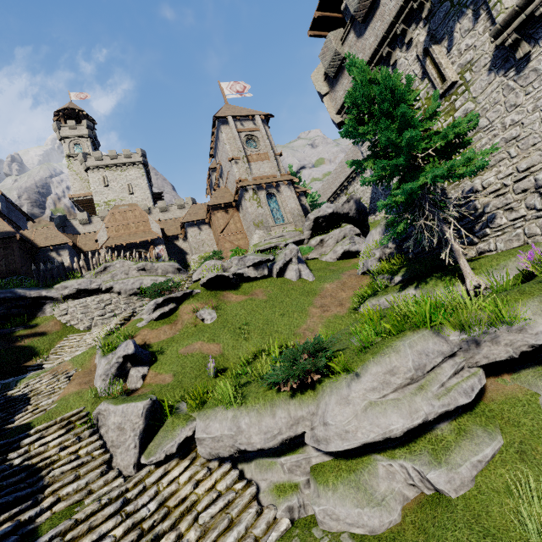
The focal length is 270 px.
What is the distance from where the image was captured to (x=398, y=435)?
5133 millimetres

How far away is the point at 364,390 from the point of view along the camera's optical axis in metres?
5.77

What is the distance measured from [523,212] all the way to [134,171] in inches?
2342

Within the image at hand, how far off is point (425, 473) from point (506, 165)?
11062 millimetres

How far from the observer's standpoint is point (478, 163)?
25.7 feet

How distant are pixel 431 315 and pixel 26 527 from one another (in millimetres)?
10264

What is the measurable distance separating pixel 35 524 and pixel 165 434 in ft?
10.0

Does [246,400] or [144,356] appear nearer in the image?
[246,400]

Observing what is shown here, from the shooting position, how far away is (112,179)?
170ft

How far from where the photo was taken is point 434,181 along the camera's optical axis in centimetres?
845

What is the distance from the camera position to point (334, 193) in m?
40.4

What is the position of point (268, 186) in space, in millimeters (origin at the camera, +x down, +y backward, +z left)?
(-9294, -29891, 234)

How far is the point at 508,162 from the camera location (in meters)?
10.1

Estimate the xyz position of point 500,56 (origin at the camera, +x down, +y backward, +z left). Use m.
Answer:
(-7.60, -9.59, -8.14)

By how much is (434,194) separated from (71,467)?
15.0m

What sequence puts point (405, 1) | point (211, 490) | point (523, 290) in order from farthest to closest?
point (405, 1), point (211, 490), point (523, 290)

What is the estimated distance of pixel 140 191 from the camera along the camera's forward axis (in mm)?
52688

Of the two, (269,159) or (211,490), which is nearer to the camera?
(211,490)

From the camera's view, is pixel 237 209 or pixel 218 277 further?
pixel 237 209

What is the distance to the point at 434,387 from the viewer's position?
210 inches

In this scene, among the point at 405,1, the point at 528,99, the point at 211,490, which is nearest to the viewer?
the point at 211,490

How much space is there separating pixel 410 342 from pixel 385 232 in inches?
437

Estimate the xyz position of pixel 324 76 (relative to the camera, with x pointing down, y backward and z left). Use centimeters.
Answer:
(-1249, -1742, -346)
